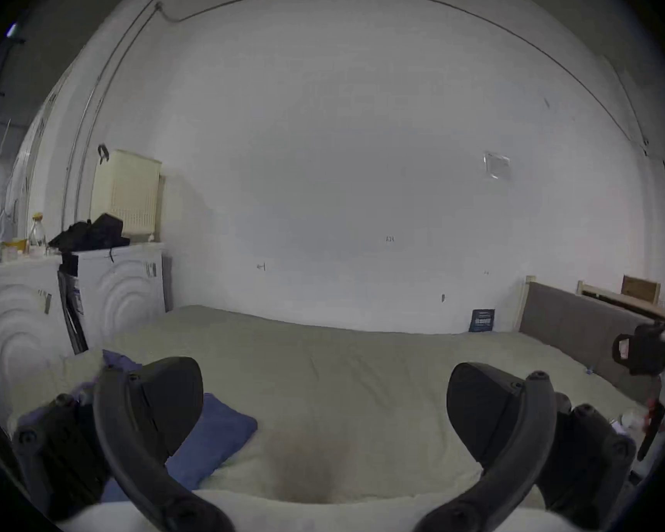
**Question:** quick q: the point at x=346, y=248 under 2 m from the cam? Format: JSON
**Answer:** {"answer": true}

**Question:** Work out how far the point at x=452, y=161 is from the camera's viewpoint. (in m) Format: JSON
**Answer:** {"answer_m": 0.982}

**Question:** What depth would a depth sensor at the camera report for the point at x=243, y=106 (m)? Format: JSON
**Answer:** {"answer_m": 0.979}

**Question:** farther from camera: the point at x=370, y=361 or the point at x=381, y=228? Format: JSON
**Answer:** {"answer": "point at x=381, y=228"}

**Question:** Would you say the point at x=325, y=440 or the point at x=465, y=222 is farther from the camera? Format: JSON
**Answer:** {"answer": "point at x=465, y=222"}

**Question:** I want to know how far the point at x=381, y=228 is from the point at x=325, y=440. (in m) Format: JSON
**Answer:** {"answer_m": 0.905}

